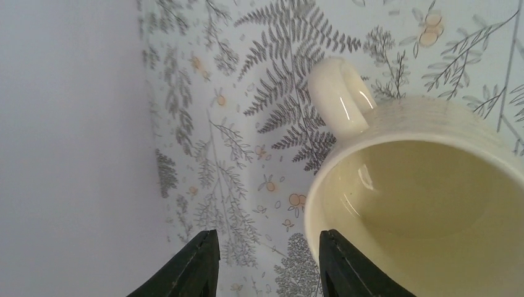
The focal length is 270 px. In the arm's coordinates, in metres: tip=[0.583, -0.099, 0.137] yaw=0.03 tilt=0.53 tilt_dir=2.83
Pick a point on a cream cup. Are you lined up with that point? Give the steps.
Cream cup: at (426, 211)
Spot straight below the gripper: (307, 201)
Error right in the image ≈ 0.054 m
Error up in the image ≈ -0.032 m
Image right, in the arm's axes = (cos(yaw), sin(yaw)) = (cos(0.03), sin(0.03)) = (1.000, 0.030)
Image up, in the arm's axes = (-sin(yaw), cos(yaw)) = (-0.030, 1.000)
Move = error right × image right + error up × image up = 0.054 × (1.000, 0.030) + (-0.032) × (-0.030, 1.000) = (0.055, -0.030) m
New position = tip + move = (0.583, -0.099) + (0.055, -0.030) = (0.638, -0.129) m
Length of the move = √(0.055² + (-0.030)²) = 0.063 m
Lined up (within 0.02 m)? 0.063 ≥ 0.02, so no
